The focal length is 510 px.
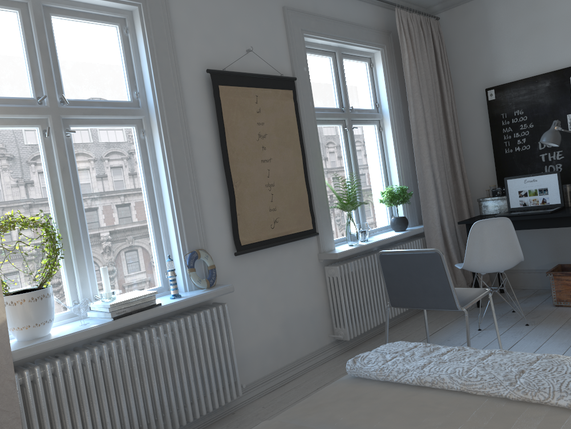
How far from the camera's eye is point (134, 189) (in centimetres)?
281

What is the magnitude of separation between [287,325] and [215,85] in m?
1.62

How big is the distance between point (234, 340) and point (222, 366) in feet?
0.89

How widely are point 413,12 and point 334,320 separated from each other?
3113 millimetres

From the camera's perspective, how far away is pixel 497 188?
176 inches

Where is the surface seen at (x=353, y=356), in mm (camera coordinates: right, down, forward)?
(489, 1011, 3600)

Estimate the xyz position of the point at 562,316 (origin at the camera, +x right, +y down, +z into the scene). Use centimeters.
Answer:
(207, 76, 378)

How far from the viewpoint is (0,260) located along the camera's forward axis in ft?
7.53

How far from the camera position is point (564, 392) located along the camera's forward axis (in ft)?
4.19

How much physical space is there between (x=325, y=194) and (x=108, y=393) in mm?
2052

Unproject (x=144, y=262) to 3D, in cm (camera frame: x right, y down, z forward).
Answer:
(-79, 27, 281)

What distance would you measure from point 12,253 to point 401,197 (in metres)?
3.00

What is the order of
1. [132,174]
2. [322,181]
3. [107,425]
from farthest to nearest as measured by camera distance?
1. [322,181]
2. [132,174]
3. [107,425]

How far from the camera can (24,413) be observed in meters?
2.06

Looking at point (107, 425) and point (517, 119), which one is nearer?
point (107, 425)

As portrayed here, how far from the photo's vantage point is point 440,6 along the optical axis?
16.2 ft

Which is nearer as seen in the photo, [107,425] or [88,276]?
[107,425]

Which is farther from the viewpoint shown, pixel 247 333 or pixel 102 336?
pixel 247 333

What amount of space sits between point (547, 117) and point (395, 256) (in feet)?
8.13

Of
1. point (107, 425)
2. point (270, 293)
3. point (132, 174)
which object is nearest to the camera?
point (107, 425)

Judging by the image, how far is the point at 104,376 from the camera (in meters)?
2.36

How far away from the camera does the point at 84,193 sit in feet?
8.53

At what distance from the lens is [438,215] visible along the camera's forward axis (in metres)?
4.46
